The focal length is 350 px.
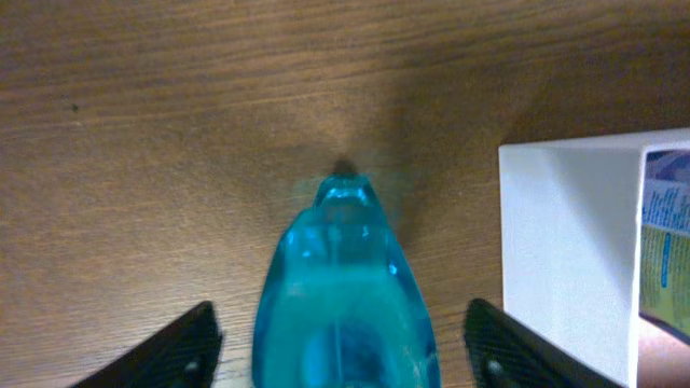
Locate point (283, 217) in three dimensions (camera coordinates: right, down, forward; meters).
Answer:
(-0.037, 0.013, 0.198)

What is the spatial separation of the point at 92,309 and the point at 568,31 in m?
0.312

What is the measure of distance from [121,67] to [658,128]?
11.43 inches

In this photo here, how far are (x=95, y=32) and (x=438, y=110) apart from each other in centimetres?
19.0

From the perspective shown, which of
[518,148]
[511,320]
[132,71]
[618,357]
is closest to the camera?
[511,320]

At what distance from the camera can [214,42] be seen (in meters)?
0.186

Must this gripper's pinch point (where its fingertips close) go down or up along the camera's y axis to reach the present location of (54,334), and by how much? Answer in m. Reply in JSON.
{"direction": "down", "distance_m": 0.053}

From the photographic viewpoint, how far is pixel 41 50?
0.624 ft

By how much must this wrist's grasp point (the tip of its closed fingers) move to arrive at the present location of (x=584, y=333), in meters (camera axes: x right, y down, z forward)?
(0.082, 0.014, 0.023)

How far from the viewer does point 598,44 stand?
0.587ft

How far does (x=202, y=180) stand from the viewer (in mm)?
196

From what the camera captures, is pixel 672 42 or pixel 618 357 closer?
pixel 618 357

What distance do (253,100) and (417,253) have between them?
124 mm

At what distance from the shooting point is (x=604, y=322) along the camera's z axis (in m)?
0.108

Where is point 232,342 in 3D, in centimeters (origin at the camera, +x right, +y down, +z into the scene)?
(-7.0, 8.9, 20.9)

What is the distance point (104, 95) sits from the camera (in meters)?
0.192

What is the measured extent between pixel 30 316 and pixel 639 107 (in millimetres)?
370

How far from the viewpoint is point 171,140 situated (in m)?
0.194

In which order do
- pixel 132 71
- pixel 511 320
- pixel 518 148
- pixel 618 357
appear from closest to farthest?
pixel 511 320 < pixel 618 357 < pixel 518 148 < pixel 132 71

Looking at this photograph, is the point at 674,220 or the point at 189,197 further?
the point at 189,197

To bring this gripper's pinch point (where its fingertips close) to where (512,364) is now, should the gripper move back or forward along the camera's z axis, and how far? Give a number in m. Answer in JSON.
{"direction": "back", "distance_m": 0.024}

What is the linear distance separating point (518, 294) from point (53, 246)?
0.860ft

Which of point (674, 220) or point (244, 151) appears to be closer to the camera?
point (674, 220)

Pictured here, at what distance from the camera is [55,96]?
0.193m

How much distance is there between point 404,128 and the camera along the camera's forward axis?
188mm

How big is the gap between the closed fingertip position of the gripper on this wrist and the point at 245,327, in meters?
0.135

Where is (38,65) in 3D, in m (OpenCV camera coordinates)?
(-0.171, -0.072, 0.191)
